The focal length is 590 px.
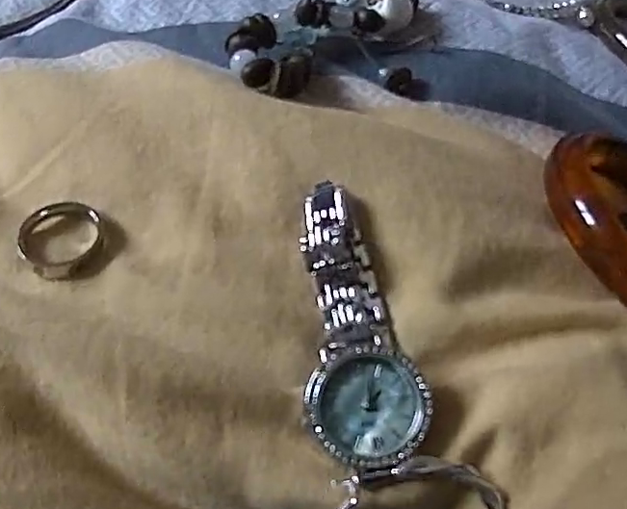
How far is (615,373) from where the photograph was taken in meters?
0.111

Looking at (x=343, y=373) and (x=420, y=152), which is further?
(x=420, y=152)

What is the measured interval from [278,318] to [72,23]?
5.54 inches

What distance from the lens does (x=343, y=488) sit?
0.310 ft

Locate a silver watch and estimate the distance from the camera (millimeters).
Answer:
[362,353], 104 millimeters

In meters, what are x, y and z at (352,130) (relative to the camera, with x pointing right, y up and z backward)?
(0.010, 0.032, -0.148)

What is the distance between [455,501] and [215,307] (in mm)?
59

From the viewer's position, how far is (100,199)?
13.3cm

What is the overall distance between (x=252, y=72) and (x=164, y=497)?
0.363 feet

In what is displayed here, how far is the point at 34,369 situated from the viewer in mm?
104

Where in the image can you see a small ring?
(63, 239)

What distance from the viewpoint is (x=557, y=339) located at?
0.115m

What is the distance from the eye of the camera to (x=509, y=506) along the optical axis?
0.093m

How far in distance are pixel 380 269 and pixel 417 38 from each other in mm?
99

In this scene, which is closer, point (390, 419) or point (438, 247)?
point (390, 419)

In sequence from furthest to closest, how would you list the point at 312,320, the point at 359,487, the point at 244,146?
the point at 244,146 → the point at 312,320 → the point at 359,487

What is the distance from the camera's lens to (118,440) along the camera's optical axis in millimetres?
97

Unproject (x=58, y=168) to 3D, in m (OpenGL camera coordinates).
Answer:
(-0.063, 0.024, -0.138)

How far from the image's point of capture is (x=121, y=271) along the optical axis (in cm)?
12.0

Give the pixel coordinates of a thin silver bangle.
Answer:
(5, 1)
